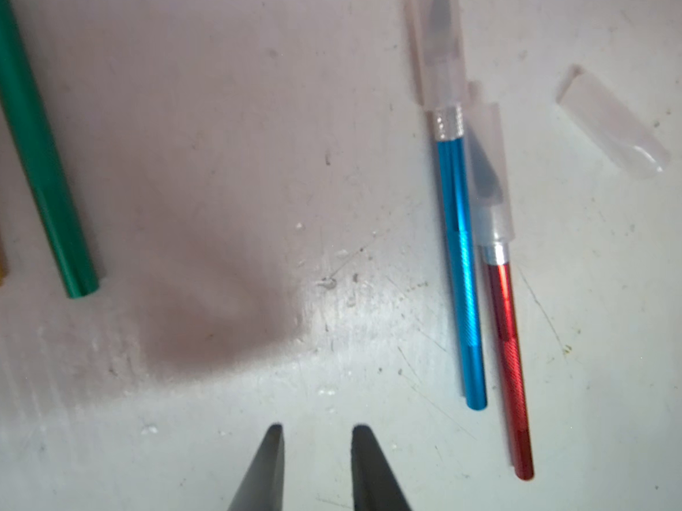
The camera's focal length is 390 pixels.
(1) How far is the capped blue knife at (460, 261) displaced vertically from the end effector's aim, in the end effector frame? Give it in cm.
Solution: A correction of 2.4 centimeters up.
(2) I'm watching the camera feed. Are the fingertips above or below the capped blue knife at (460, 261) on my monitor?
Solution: The fingertips appear below the capped blue knife at (460, 261) in the image.
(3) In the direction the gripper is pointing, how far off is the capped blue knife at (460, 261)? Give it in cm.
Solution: Still 4.3 centimeters.
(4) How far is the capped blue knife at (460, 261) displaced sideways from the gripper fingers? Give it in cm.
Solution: About 4.5 centimeters to the right, I think.
